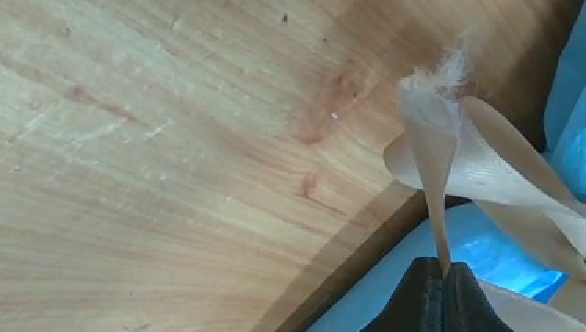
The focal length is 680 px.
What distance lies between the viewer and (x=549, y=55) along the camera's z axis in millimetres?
228

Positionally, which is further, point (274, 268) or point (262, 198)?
point (274, 268)

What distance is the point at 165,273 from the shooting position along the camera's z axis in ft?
0.706

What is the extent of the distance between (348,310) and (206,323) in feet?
0.169

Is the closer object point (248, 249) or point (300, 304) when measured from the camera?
point (248, 249)

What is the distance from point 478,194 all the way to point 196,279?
92 mm

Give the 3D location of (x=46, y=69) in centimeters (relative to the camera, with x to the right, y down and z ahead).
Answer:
(-5.1, -2.1, 16.1)

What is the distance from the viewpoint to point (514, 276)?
224 millimetres

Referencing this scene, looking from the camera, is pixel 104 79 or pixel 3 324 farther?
pixel 3 324

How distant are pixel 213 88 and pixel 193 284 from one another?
0.072 metres

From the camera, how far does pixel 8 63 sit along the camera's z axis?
0.157 metres

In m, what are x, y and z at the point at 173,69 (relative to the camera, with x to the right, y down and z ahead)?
(-0.027, -0.023, 0.173)

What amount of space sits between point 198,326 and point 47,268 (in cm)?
6.0

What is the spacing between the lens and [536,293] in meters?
0.228

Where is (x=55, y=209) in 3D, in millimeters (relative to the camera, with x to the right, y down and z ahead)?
(-57, 11, 185)

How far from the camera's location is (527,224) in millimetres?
209

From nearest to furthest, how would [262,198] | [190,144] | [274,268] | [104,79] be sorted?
[104,79], [190,144], [262,198], [274,268]

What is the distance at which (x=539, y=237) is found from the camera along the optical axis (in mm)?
210

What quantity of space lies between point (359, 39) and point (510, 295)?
0.098 metres

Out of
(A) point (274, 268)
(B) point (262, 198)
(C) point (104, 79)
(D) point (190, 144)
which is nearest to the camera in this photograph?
(C) point (104, 79)

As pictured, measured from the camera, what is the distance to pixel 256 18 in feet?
0.566

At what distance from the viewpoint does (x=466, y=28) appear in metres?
0.203

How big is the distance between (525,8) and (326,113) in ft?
0.239
